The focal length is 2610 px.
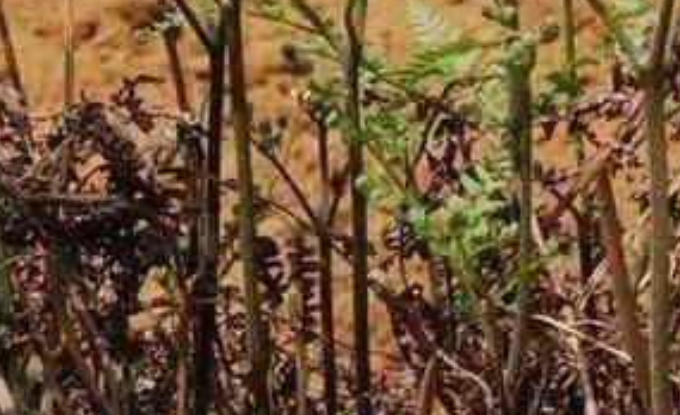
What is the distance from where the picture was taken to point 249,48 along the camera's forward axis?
4.71 metres

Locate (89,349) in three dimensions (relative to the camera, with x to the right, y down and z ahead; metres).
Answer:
(-0.22, 0.13, 2.33)

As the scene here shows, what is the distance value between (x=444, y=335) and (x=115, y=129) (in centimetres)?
37

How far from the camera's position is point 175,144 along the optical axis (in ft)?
7.96

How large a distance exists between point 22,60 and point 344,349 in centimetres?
191

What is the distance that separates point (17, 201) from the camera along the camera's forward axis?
2.30 meters

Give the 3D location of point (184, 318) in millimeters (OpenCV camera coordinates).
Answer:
(-136, 98, 2297)

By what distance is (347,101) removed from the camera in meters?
2.25

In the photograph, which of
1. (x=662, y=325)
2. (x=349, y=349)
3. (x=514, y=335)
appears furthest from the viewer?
(x=349, y=349)

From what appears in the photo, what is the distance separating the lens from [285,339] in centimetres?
276

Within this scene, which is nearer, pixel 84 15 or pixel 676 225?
pixel 676 225

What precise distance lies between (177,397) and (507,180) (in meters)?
0.36

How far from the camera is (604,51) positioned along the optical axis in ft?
8.23

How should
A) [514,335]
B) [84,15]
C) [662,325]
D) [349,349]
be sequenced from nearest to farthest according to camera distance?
[662,325] < [514,335] < [349,349] < [84,15]

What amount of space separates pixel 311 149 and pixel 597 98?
174 centimetres

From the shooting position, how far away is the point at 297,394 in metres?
2.48

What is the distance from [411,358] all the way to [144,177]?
1.00 feet

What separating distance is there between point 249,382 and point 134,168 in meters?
0.23

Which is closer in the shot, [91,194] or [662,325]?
[662,325]

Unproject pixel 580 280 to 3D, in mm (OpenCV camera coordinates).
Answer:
(224, 67, 2435)

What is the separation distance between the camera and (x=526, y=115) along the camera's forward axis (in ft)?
7.15

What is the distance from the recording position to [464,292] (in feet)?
8.01

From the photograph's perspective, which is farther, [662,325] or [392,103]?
[392,103]
